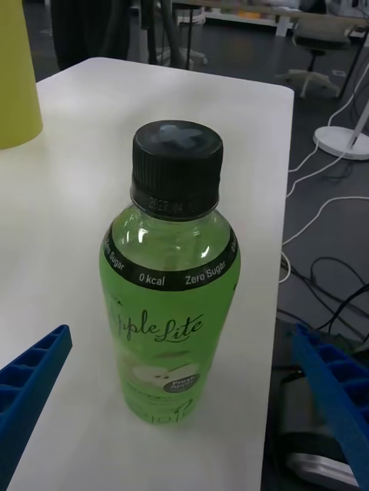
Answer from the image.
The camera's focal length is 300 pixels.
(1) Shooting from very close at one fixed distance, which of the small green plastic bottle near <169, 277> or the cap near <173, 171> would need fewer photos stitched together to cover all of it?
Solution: the cap
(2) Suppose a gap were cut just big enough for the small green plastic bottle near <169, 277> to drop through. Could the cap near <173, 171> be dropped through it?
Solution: yes
